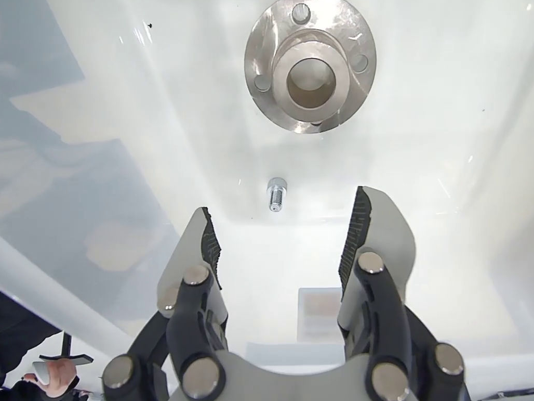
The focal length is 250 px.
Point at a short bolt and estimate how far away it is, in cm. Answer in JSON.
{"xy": [275, 194], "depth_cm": 15.0}
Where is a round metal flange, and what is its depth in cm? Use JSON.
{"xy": [309, 61], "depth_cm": 9.3}
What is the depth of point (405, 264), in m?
0.09
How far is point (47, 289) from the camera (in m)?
0.07
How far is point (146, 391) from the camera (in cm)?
6.2
